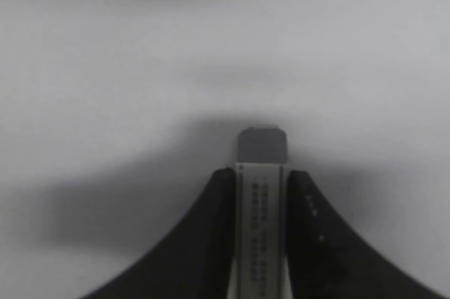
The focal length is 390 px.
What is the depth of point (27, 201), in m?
0.12
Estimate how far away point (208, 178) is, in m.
0.12
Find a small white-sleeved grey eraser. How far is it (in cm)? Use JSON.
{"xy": [261, 157], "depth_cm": 11.0}
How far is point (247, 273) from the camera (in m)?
0.11
